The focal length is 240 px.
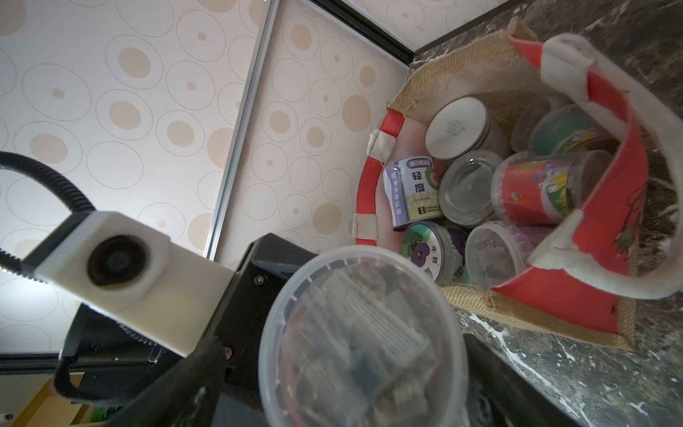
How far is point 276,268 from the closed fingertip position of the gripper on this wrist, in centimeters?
6.1

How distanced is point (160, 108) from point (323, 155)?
0.426 meters

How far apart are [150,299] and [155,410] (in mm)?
72

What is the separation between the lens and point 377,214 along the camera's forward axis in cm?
35.5

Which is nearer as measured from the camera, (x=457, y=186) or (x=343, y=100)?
(x=457, y=186)

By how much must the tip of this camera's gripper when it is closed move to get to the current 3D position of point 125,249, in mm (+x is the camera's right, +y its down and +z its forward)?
(-97, -35, 12)

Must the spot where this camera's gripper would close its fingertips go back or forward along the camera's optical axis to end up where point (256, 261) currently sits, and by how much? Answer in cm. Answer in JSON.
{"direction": "forward", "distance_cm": 4.5}

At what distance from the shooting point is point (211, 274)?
0.454 feet

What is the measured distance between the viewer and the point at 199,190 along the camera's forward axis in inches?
25.12

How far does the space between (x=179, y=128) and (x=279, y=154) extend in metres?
0.251

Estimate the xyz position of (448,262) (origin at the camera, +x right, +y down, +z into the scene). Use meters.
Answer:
(0.128, 0.056, 0.284)

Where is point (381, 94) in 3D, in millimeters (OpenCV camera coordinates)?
(136, -363, 790)

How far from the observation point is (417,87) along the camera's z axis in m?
0.308

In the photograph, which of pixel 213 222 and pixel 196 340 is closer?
pixel 196 340

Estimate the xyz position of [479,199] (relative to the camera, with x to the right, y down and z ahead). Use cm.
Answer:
(14.9, -1.2, 25.6)

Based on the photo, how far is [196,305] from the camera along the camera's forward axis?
13.0 cm

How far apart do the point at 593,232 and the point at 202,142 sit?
28.48 inches

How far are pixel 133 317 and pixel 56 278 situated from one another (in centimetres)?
3.4

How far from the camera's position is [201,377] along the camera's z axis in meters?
0.081

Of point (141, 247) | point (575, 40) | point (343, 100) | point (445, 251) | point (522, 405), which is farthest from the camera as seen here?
point (343, 100)

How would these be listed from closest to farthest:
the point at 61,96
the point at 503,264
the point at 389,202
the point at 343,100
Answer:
the point at 503,264 < the point at 389,202 < the point at 61,96 < the point at 343,100

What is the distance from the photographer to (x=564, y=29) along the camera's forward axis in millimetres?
376

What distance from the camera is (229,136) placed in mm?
641

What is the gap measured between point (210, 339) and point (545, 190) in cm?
24.3

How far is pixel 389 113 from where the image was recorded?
33.7 cm

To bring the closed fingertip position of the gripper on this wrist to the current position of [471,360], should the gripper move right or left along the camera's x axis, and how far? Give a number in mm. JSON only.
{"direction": "right", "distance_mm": 45}

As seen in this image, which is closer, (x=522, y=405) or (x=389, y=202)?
(x=522, y=405)
